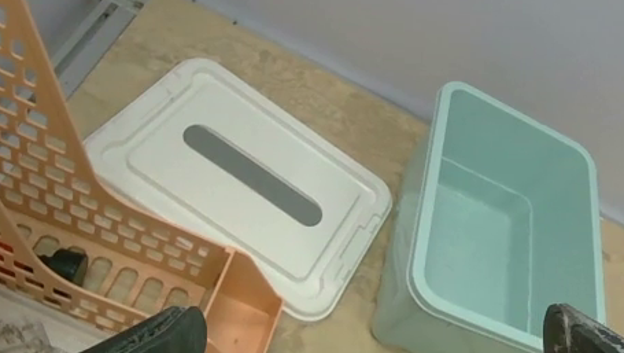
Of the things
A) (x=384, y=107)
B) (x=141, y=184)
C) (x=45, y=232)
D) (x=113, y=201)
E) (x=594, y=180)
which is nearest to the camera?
(x=113, y=201)

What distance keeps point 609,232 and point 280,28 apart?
561mm

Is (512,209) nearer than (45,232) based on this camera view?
No

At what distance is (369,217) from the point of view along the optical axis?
2.215 ft

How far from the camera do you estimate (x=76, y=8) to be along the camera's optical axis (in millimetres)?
732

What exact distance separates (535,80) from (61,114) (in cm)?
55.7

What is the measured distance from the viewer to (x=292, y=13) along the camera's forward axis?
0.777 meters

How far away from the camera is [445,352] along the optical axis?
0.585 metres

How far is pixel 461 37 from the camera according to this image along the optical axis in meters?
0.728

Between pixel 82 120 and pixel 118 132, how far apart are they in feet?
0.133

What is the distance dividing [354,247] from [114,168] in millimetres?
253

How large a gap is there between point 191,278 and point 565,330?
1.560 feet

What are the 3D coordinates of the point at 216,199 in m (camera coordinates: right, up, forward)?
(-0.094, -0.025, 0.617)

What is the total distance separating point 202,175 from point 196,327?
49.0cm

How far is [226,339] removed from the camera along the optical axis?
551 mm

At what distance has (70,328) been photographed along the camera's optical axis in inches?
18.59

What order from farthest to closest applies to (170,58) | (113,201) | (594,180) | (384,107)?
(384,107), (170,58), (594,180), (113,201)

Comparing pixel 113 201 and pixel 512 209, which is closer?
pixel 113 201

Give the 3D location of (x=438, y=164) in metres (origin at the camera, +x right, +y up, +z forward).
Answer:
(0.124, 0.012, 0.568)

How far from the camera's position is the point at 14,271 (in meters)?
0.450

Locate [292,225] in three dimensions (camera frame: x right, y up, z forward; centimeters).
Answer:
(-1.8, -5.3, 63.1)

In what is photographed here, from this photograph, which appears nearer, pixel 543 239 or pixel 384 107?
pixel 543 239

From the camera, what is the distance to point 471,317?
0.481m
